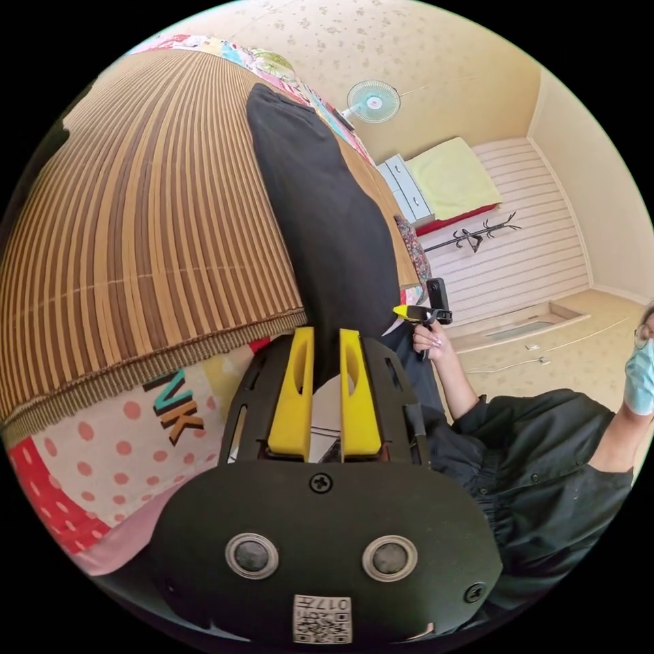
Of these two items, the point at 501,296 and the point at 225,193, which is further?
the point at 501,296

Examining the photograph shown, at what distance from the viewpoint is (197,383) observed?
0.111 m

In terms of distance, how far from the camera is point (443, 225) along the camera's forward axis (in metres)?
2.169

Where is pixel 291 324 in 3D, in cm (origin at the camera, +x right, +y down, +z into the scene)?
(-3.6, -0.9, 18.3)

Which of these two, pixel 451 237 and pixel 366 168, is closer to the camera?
pixel 366 168

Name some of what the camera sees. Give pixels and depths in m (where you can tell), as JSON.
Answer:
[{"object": "fan", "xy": [372, 101]}, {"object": "black jeans", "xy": [320, 204]}, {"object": "black shirt", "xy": [545, 463]}, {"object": "bamboo mat", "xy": [150, 204]}, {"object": "coat rack", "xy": [477, 235], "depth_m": 1.959}]

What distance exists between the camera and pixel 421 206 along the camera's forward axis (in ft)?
6.245

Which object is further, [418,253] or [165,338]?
[418,253]

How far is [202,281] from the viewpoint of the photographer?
0.121 m

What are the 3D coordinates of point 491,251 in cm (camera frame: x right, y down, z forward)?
(223.4, -113.6, 193.9)

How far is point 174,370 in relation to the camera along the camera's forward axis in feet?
0.317

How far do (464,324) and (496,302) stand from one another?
616 mm

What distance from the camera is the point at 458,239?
2.064m

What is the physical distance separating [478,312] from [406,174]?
215.3 centimetres

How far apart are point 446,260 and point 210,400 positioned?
3.052 m

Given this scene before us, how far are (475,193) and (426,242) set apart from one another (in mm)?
1021

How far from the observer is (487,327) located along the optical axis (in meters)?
2.213

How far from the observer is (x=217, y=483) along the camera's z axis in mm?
42
